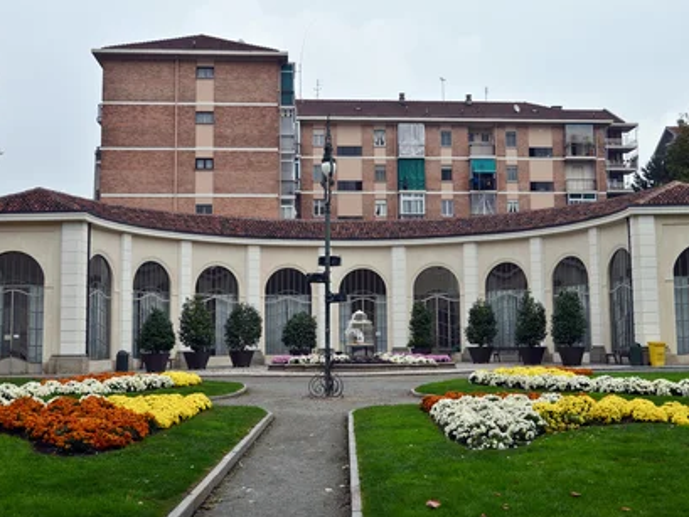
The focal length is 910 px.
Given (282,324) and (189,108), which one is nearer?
(282,324)

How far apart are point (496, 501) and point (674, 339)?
25.1 meters

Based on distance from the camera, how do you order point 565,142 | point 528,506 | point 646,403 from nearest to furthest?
point 528,506 < point 646,403 < point 565,142

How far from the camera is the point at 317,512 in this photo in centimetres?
1050

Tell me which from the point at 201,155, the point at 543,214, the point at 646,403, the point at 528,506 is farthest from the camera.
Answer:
the point at 201,155

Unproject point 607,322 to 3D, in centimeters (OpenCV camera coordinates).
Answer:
(1024, 250, 3535)

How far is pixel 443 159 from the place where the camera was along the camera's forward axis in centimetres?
6825

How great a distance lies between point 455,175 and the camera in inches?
2687

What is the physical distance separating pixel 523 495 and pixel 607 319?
27092mm

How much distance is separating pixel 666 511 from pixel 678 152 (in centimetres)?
4145

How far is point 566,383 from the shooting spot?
2029 cm

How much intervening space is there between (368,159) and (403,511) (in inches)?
2313

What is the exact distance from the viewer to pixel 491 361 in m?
39.0

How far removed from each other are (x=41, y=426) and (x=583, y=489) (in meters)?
7.38

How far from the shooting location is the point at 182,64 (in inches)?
2138

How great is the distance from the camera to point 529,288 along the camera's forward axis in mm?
38745

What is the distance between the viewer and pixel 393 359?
1312 inches

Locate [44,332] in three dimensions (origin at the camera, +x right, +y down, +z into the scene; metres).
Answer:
(-10.36, 2.55, 32.09)

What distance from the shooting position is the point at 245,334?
36.1 m

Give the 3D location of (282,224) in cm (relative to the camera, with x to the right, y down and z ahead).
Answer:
(-280, -152, 4119)

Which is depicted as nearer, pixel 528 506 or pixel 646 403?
pixel 528 506

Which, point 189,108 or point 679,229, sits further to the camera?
point 189,108

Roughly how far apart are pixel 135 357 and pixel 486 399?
73.6 ft
